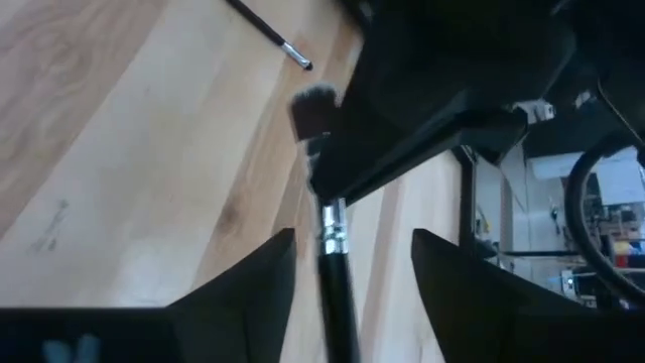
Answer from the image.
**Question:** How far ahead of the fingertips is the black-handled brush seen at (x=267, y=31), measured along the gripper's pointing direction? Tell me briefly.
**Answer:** Close to 205 millimeters.

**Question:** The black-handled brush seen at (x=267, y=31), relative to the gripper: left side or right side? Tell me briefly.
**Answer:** Left for the black-handled brush seen at (x=267, y=31).

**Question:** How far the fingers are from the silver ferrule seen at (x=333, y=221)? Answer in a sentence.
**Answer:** The silver ferrule seen at (x=333, y=221) is 15 millimeters away.

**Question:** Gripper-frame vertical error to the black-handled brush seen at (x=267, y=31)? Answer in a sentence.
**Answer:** Jog 79 millimeters up.

